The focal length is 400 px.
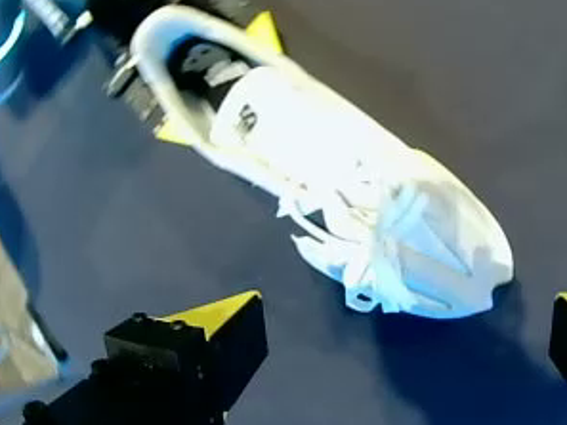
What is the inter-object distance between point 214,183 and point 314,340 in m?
0.150

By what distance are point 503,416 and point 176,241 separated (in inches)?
12.54

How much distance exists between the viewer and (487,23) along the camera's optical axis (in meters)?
0.266

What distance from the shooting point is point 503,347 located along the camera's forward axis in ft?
0.904

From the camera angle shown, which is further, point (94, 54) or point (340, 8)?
point (94, 54)

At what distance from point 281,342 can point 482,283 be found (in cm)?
17.4

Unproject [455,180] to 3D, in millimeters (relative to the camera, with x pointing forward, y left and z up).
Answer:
(266, -121, 22)

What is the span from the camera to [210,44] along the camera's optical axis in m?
0.281

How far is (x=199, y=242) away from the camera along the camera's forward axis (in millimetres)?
343

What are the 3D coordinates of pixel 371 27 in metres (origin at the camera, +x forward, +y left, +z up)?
(0.294, -0.065, 0.149)

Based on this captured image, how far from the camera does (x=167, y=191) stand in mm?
351

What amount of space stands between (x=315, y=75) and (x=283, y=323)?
0.664 feet

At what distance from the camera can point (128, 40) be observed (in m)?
0.281

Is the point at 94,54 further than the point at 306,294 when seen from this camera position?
Yes

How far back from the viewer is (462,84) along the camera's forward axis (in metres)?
0.275

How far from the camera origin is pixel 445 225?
8.71 inches

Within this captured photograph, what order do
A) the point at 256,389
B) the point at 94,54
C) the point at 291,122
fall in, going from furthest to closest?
1. the point at 94,54
2. the point at 256,389
3. the point at 291,122

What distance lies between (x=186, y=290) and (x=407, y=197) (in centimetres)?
22.2

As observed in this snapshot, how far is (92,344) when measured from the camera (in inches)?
15.39

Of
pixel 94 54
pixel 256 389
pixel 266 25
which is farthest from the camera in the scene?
pixel 94 54

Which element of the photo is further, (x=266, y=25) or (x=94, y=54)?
(x=94, y=54)

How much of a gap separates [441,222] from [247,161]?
0.387 ft

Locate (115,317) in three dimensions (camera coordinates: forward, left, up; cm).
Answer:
(37.7, 17.7, -10.8)
